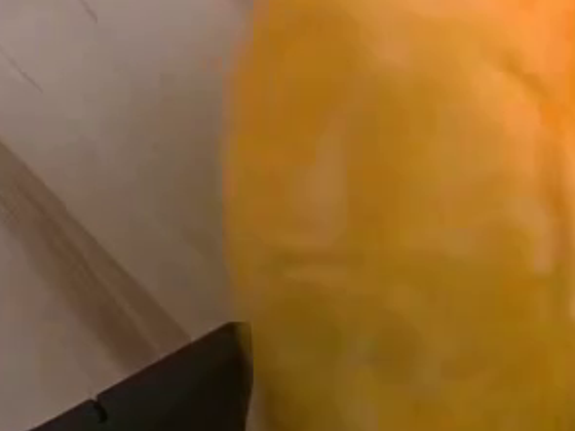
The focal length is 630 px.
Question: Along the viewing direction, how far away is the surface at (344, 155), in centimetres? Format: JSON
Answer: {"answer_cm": 8}

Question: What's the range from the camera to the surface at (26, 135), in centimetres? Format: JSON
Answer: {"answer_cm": 11}

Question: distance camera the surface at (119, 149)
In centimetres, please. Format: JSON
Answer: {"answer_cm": 11}

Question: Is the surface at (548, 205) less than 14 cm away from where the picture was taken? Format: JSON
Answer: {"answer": true}

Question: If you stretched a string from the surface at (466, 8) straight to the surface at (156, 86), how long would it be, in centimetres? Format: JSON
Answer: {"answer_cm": 6}

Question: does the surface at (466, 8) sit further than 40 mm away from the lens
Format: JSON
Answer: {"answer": true}

